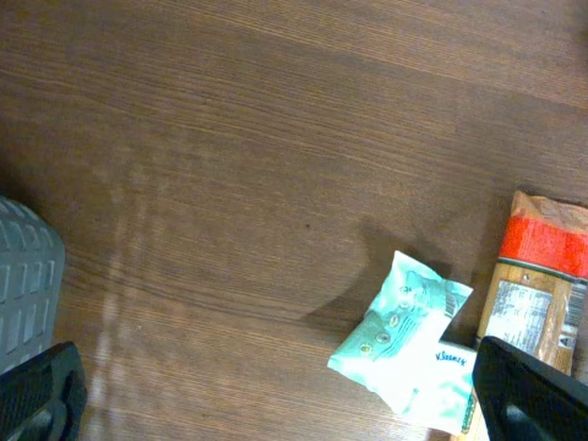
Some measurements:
The z-distance from the camera to pixel (392, 210) is 38.8cm.
The picture puts pixel (515, 115) at a depth of 40.5cm.
The picture puts pixel (101, 377) at a depth of 35.5cm.
Pixel (134, 69) is at a depth of 37.5cm.
Seen from the camera, pixel (468, 271) lies at a depth of 39.1cm.
